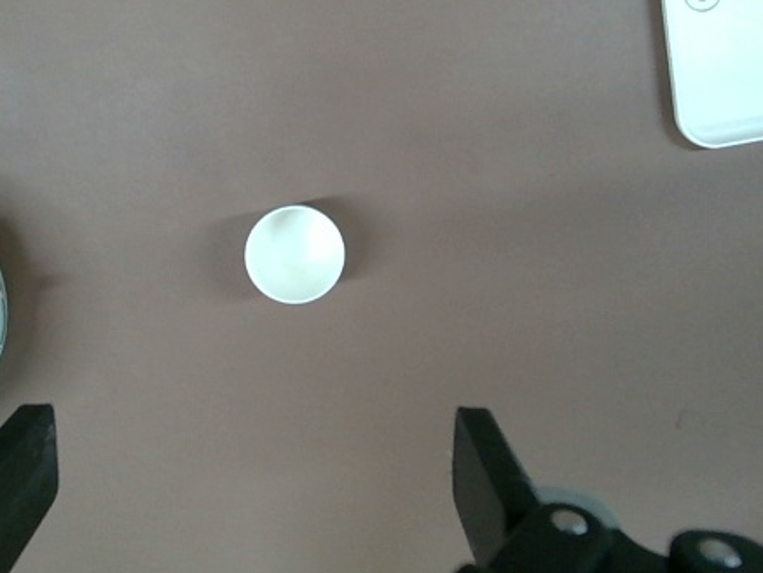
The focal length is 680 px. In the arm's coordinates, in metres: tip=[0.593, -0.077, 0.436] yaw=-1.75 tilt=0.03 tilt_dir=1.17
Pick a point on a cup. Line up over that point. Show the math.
Cup: at (294, 248)
Where the gripper would land: (300, 224)
Error right in the image ≈ -0.005 m
Error up in the image ≈ -0.021 m
Image right, in the arm's axes = (cos(yaw), sin(yaw)) = (cos(-1.75), sin(-1.75)) = (-0.178, -0.984)
Image up, in the arm's axes = (-sin(yaw), cos(yaw)) = (0.984, -0.178)
Move = error right × image right + error up × image up = -0.005 × (-0.178, -0.984) + (-0.021) × (0.984, -0.178) = (-0.020, 0.009) m
Goal = tip + move = (0.593, -0.077) + (-0.020, 0.009) = (0.573, -0.068) m
Distance to move = √((-0.020)² + 0.009²) = 0.022 m
Already lined up (within 0.02 m)? 0.022 ≥ 0.02, so no
